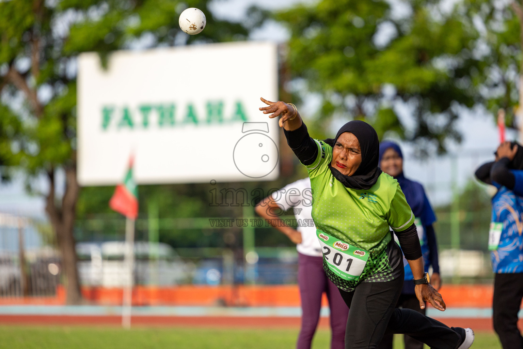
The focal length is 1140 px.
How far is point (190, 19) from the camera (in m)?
11.812
